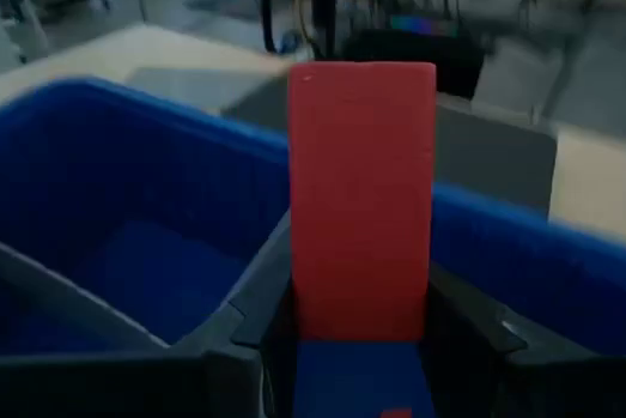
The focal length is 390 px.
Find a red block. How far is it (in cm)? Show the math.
Pixel: (362, 104)
Edges: (362, 64), (362, 339)
Span in pixels = 339 - 64 = 275 px
True span ≈ 6.0 cm
Distance from the camera = focal length · true span / span in pixels = 390 · 6.0 / 275 = 8.5 cm
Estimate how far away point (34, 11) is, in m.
2.62
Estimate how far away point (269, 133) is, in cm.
33.9
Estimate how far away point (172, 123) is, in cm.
36.6
